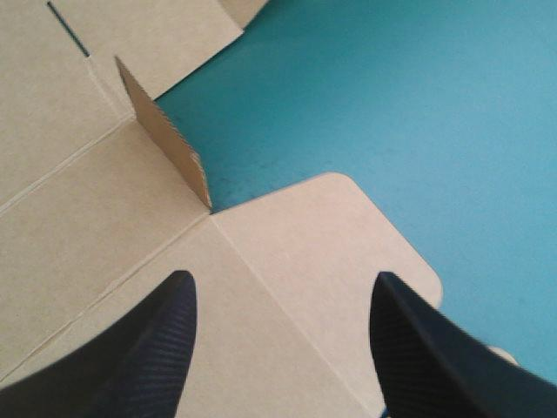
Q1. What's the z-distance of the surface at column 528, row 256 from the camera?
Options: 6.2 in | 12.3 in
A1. 12.3 in

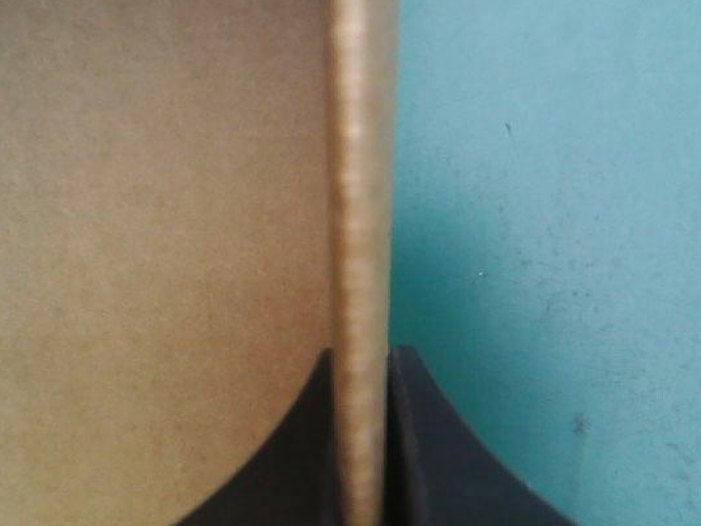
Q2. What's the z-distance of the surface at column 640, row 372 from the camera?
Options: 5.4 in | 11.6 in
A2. 11.6 in

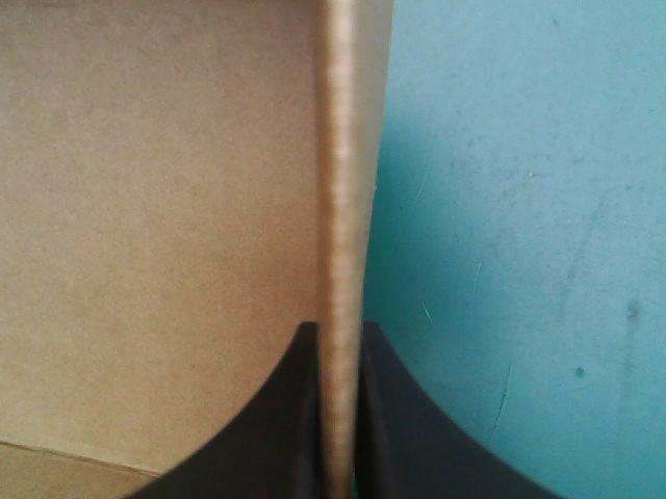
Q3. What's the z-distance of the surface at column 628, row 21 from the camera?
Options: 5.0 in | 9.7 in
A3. 9.7 in

